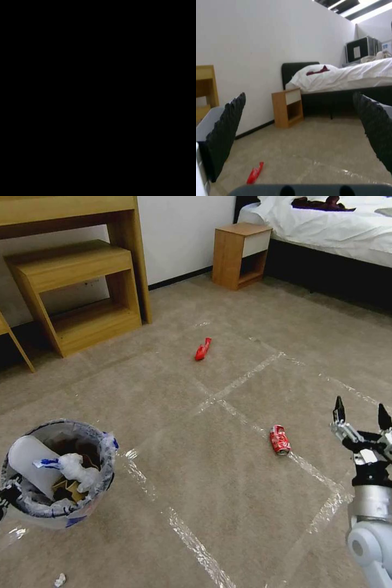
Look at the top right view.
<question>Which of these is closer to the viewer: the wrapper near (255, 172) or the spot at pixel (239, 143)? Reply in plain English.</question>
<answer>Of the wrapper near (255, 172) and the spot at pixel (239, 143), nearest the camera position is the wrapper near (255, 172).</answer>
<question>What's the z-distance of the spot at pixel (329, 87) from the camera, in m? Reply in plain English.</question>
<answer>Seen from the camera, the spot at pixel (329, 87) lies at a depth of 2.018 m.</answer>
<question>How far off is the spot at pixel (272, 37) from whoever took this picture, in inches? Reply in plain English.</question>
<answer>In camera coordinates, the spot at pixel (272, 37) has a depth of 101.3 in.</answer>
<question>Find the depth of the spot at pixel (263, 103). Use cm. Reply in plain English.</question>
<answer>The estimated depth of the spot at pixel (263, 103) from the camera is 235.7 cm.</answer>
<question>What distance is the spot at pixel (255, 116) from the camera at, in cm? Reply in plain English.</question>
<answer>Relative to the camera, the spot at pixel (255, 116) sits at a depth of 222.5 cm.</answer>
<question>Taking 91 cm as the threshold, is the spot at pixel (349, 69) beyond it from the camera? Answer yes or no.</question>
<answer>yes</answer>
